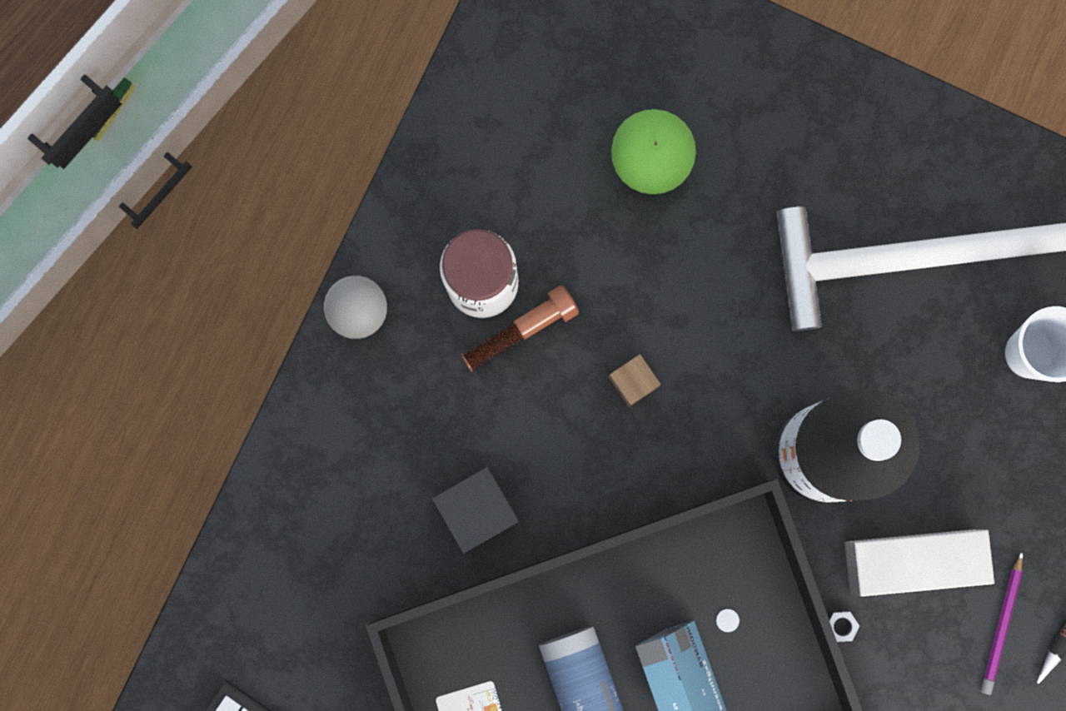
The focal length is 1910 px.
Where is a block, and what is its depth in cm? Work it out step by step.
Position in the image: (919, 562)
Edge pixels: (848, 569), (990, 555)
Size in pixels = √((990 − 848)² + (569 − 555)²) = 143 px
Actual size ≈ 12.4 cm
Depth = focal length × actual size / size in pixels = 1910 × 12.4 / 143 = 165.6 cm
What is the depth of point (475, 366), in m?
1.733
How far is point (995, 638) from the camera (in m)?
1.716
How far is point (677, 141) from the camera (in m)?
1.697
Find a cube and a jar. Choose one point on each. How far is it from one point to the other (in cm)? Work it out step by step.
Cube: pixel (475, 509), depth ≈ 168.1 cm
Jar: pixel (480, 273), depth ≈ 162.5 cm
Gap in the image plane ≈ 20.6 cm
Depth gap = 168.1 − 162.5 = 5.6 cm
Distance = √(gap in the image plane² + depth gap²) = √(20.6² + 5.6²) = 21.3 cm
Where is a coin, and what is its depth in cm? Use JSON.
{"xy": [727, 620], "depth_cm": 172.1}
